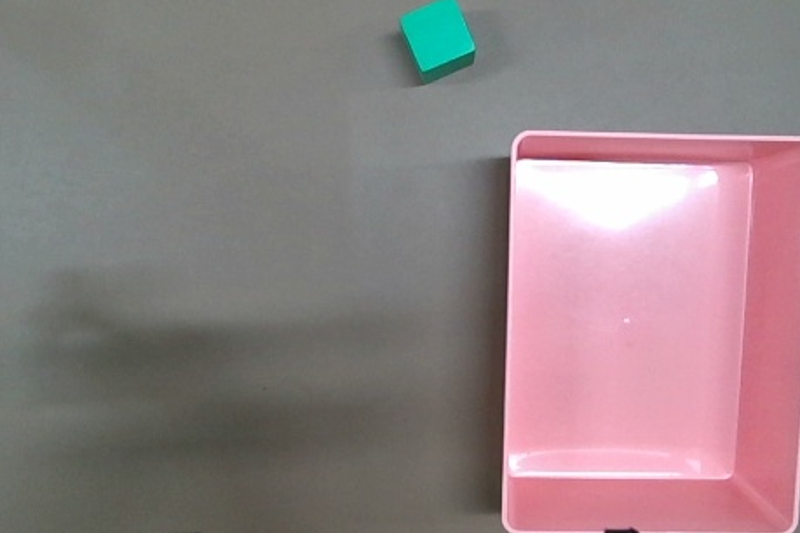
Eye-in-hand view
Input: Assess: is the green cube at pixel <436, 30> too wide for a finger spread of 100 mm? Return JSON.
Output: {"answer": false}
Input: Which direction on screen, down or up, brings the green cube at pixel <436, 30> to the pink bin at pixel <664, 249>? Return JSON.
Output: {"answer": "down"}
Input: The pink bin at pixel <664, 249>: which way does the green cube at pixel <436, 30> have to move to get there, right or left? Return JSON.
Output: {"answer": "right"}
